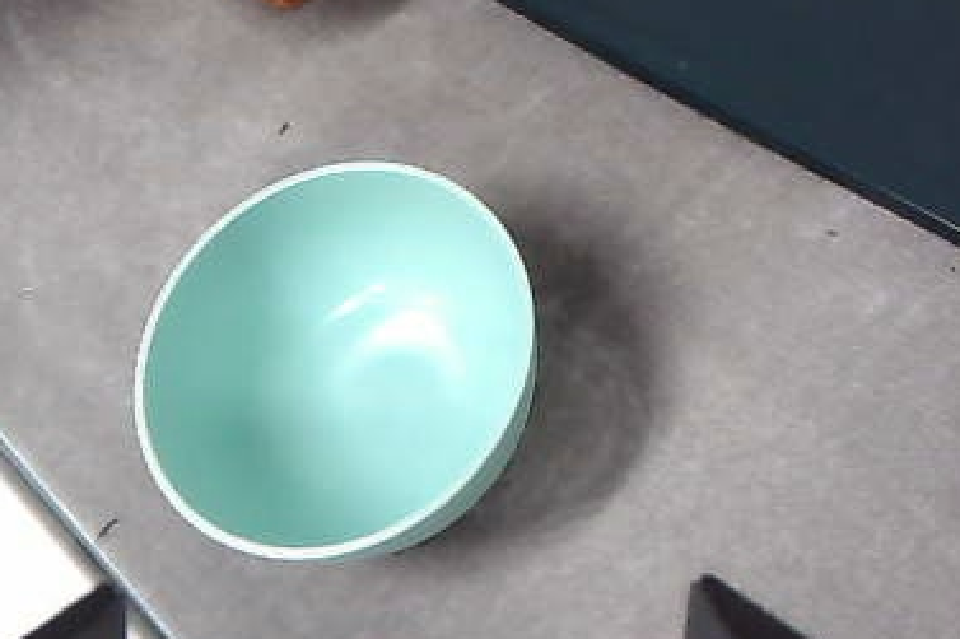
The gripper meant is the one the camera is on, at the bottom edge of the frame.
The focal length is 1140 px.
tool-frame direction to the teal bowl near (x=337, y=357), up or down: Down.
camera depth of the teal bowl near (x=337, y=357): 15 inches.
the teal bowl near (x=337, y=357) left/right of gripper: Left.
